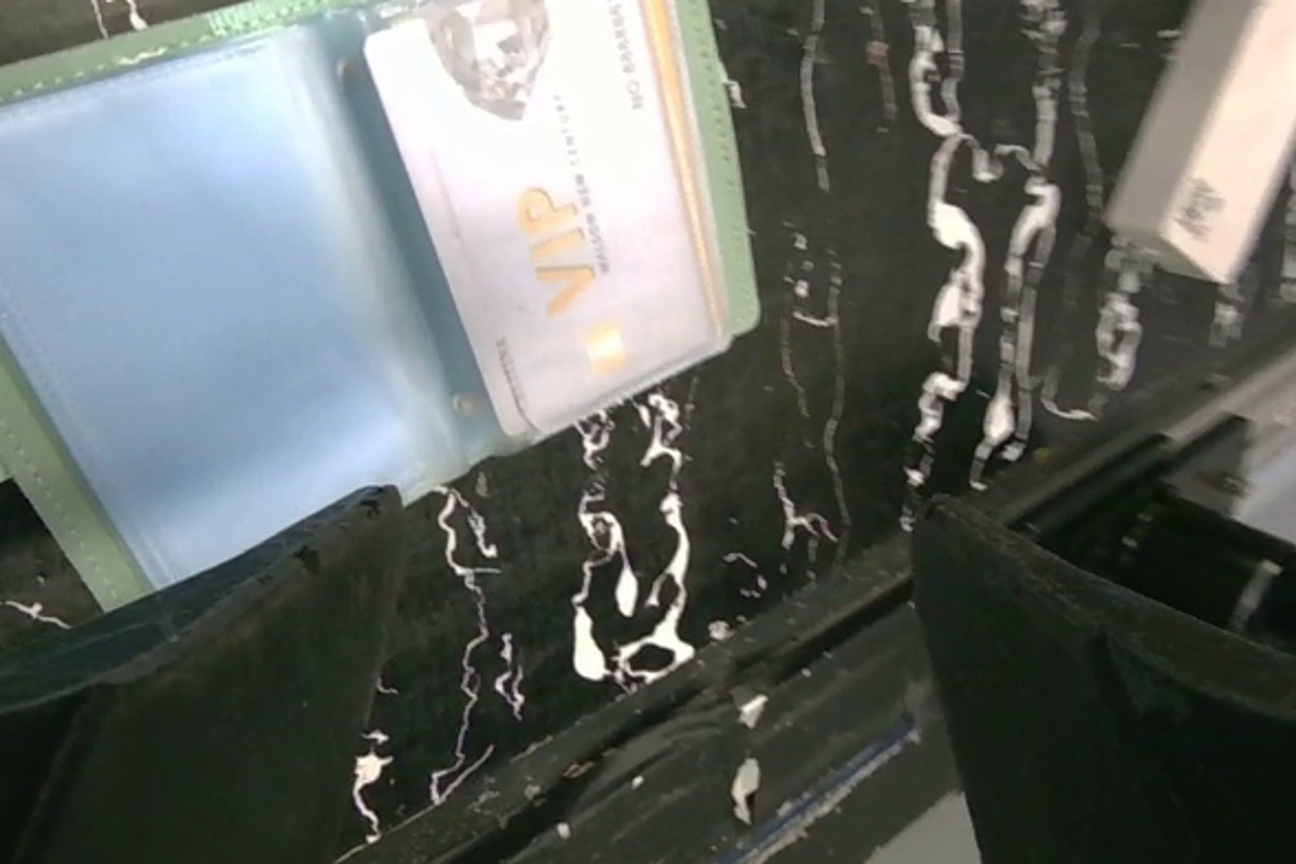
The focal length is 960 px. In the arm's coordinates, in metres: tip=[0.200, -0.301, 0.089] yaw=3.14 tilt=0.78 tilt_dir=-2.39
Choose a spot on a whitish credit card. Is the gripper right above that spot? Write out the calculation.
Whitish credit card: pixel (525, 82)
Going straight down, the gripper lands at: (473, 393)
Gap right in the image ≈ 0.013 m
Gap up in the image ≈ 0.061 m
Image right, in the arm's axes = (cos(yaw), sin(yaw)) = (cos(3.14), sin(3.14)) = (-1.000, 0.002)
Image up, in the arm's axes = (-sin(yaw), cos(yaw)) = (-0.002, -1.000)
Move = gap right * image right + gap up * image up = 0.013 * (-1.000, 0.002) + 0.061 * (-0.002, -1.000) = (-0.013, -0.061) m
Goal = tip + move = (0.200, -0.301) + (-0.013, -0.061) = (0.187, -0.362) m
Distance to move = sqrt((-0.013)^2 + (-0.061)^2) = 0.062 m
Lined up (within 0.02 m)? 0.062 >= 0.02, so no
